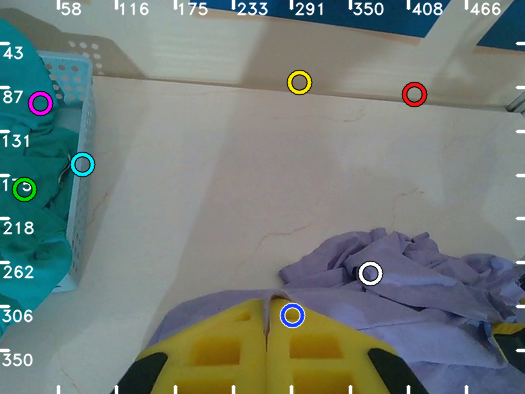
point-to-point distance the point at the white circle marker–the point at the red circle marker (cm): 50
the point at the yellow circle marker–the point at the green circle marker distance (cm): 47
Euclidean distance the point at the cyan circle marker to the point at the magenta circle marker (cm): 13
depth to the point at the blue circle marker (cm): 8
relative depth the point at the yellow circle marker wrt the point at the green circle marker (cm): 26
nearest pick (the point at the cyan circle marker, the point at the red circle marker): point at the cyan circle marker
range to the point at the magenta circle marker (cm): 40
